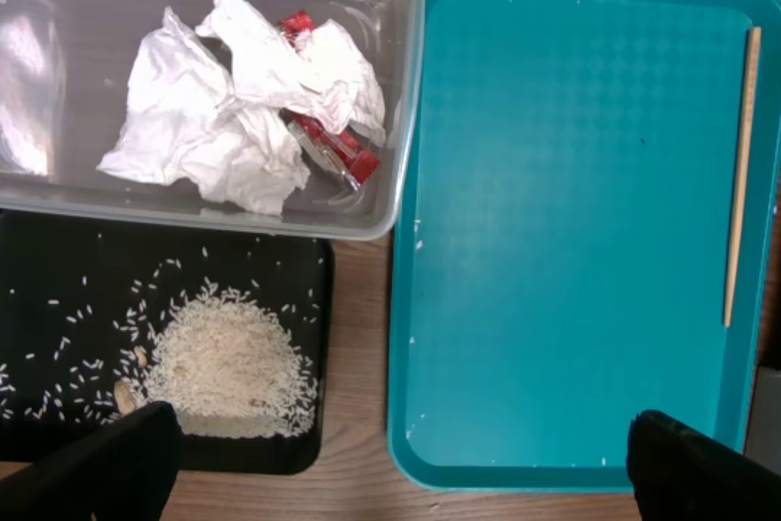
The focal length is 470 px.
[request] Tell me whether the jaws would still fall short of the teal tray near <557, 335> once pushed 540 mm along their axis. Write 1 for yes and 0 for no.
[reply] 0
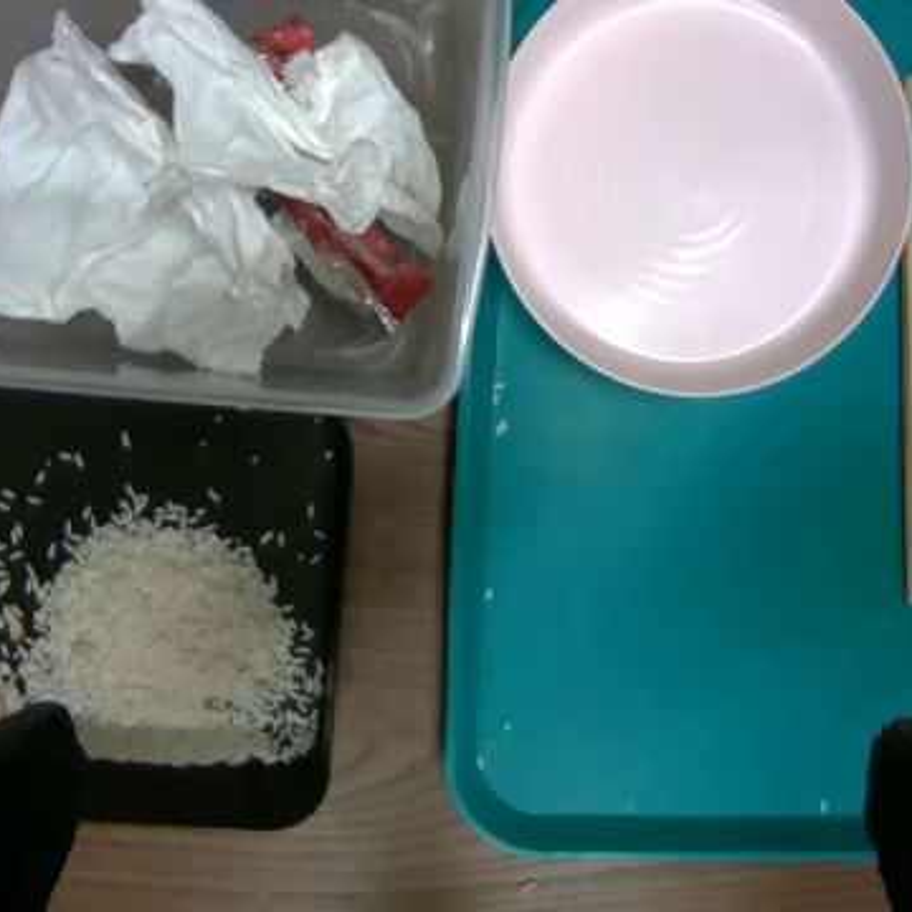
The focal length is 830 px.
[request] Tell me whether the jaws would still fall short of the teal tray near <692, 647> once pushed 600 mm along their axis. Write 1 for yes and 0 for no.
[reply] 0
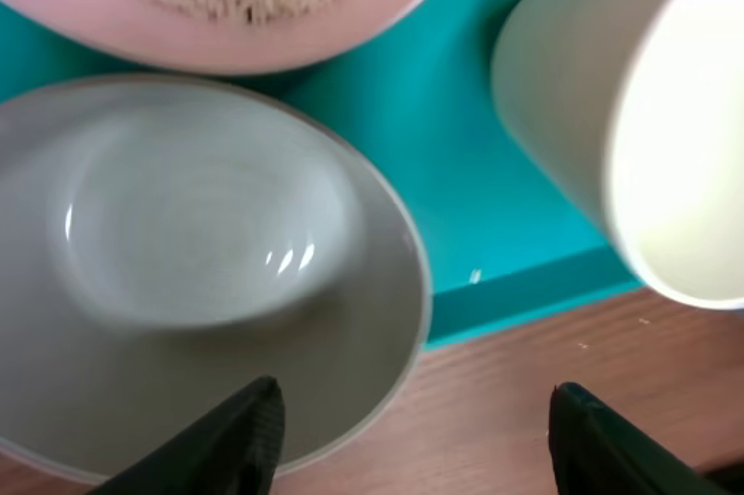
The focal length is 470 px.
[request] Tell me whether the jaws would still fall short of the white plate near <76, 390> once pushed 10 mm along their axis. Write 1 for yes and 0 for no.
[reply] 1
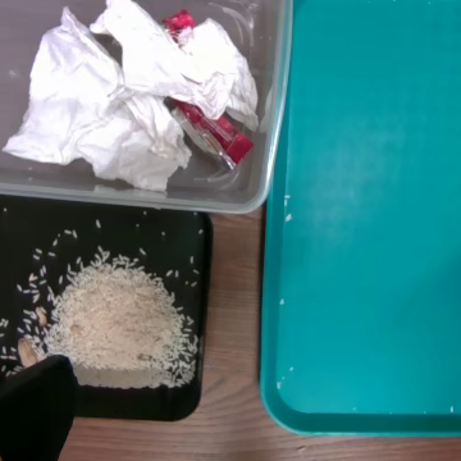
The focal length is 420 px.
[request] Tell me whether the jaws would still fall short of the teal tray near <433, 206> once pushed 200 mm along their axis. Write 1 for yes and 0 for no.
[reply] 1
